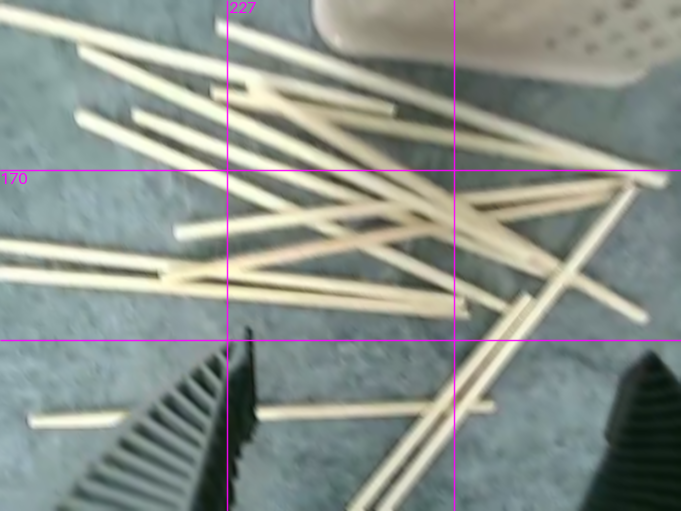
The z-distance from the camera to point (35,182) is 22.4 cm.
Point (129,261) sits 23.1 cm from the camera.
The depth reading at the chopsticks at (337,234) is 23.6 cm.
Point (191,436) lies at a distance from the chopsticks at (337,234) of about 14.4 cm.
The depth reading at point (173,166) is 22.7 cm.
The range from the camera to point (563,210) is 24.4 cm.
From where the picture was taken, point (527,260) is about 24.7 cm away.
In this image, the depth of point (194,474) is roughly 9.1 cm.
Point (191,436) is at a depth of 9.9 cm.
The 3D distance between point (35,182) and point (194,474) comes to 17.1 cm.
